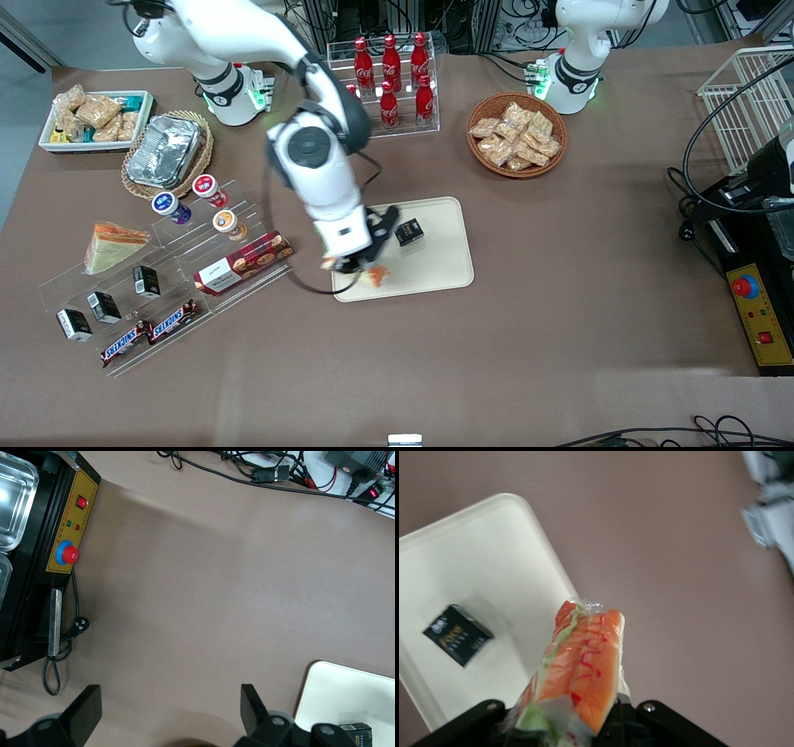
[request] Compare the spot at (648, 711) with the spot at (702, 610): which one is closer to the camera?
[reply] the spot at (648, 711)
[request] Report the depth value at the sandwich seen at (577, 673).
[reply] 9.8 cm
[request] Which object, the spot at (722, 524) or the spot at (478, 722), has more distance to the camera?
[reply] the spot at (722, 524)
[request] For this image, determine the depth of the spot at (530, 489).
[reply] 38.6 cm
[request] Are the camera and the spot at (460, 487) separated by more than 70 cm? (Y/N)
[reply] N
